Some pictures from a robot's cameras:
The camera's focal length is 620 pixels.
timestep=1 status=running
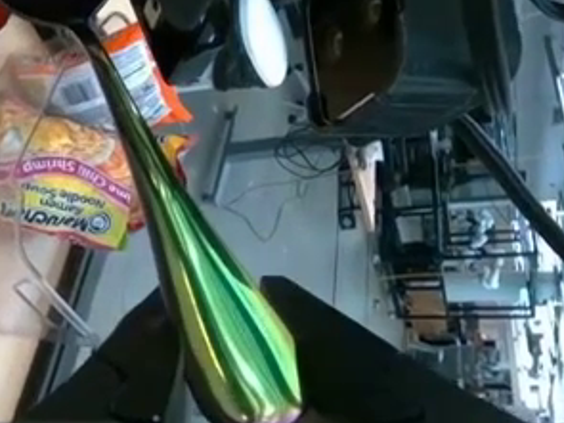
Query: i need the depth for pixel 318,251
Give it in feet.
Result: About 16.2 feet from the camera.
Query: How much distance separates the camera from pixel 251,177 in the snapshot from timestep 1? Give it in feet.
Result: The camera is 11.8 feet from pixel 251,177 in the snapshot from timestep 1.
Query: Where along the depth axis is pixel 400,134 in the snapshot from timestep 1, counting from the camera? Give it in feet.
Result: Depth: 0.6 feet.
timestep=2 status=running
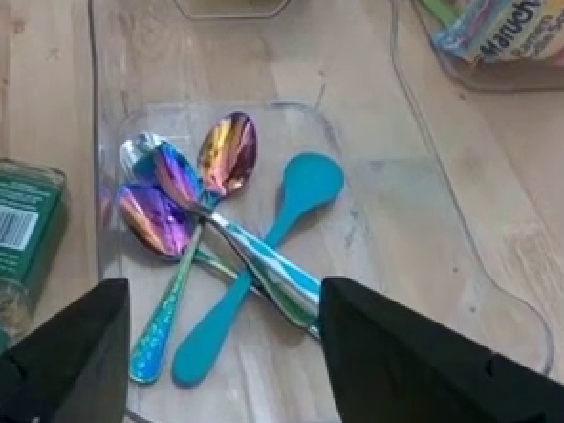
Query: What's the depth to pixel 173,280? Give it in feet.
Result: Its depth is about 1.1 feet.
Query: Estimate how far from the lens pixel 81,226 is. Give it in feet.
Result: The depth is 1.2 feet.
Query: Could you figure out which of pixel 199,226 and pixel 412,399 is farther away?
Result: It would be pixel 199,226.
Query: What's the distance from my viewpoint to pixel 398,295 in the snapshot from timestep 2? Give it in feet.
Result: Close to 1.2 feet.
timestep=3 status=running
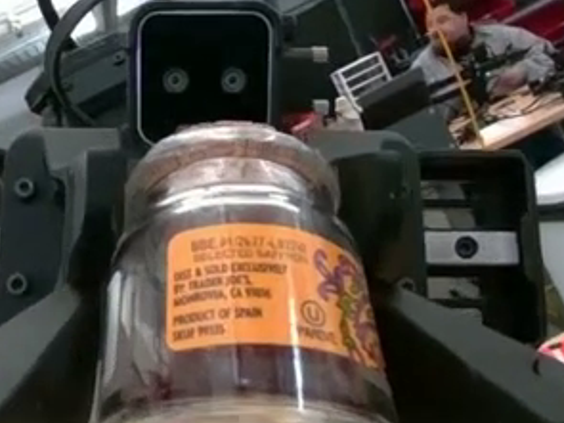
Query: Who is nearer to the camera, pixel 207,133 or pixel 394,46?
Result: Pixel 207,133 is nearer.
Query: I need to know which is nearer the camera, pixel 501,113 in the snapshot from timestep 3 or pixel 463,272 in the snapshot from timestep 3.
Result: That's pixel 463,272 in the snapshot from timestep 3.
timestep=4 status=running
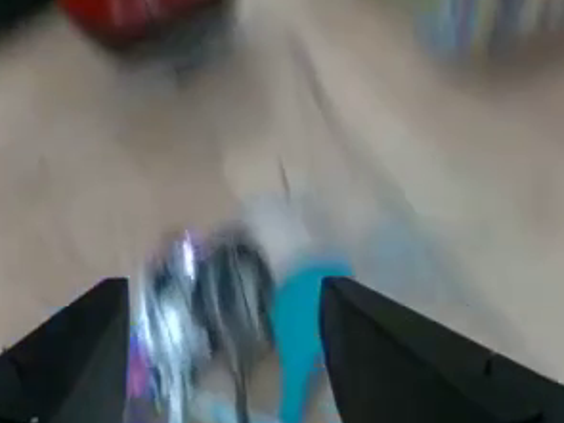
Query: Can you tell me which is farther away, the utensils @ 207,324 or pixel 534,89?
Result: Pixel 534,89, it's more distant.
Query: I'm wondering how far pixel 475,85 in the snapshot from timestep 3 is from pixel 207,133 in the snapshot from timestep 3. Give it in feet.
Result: approx 9.3 feet
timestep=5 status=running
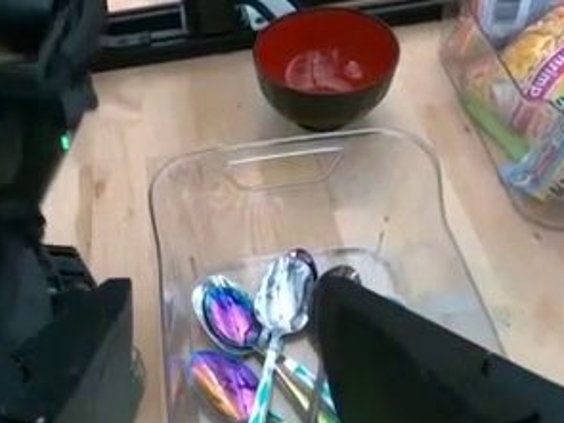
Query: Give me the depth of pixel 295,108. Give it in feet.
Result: The camera is 1.6 feet from pixel 295,108.
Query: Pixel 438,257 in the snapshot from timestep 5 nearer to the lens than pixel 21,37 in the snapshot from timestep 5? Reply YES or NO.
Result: NO.
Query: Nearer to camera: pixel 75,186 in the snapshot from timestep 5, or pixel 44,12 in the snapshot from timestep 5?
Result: Pretty sure it's pixel 44,12 in the snapshot from timestep 5.
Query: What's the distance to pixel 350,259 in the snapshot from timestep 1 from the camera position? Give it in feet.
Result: 18.7 feet, roughly.
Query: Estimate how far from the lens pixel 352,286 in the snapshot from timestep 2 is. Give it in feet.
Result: 0.3 feet from the camera.
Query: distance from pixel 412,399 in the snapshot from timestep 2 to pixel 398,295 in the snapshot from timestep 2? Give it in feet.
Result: roughly 1.0 feet
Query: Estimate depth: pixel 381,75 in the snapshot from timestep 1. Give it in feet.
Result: 0.5 feet.
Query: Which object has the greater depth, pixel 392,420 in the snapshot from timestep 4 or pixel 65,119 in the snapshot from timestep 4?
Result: I think pixel 65,119 in the snapshot from timestep 4.
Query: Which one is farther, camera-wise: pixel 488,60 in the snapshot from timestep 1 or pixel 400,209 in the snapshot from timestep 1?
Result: Farther: pixel 400,209 in the snapshot from timestep 1
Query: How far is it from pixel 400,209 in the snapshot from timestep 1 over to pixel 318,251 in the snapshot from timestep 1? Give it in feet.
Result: Looks like 4.2 feet.
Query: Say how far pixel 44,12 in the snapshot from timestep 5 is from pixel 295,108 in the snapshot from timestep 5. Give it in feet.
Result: That's roughly 0.9 feet.
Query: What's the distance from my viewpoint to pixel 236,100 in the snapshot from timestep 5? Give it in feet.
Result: Its depth is about 1.9 feet.
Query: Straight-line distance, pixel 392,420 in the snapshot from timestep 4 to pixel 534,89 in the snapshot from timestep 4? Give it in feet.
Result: Straight line: 0.9 feet.
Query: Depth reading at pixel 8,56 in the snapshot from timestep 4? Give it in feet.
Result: Around 1.4 feet.
